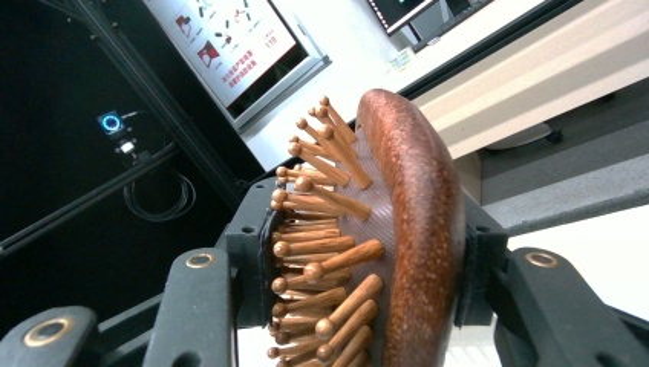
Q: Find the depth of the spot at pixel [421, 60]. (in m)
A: about 1.128 metres
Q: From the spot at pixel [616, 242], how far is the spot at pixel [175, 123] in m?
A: about 1.403 metres
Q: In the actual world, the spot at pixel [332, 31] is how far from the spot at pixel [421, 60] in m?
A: about 0.350 metres
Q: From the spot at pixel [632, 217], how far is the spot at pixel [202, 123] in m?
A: about 1.403 metres
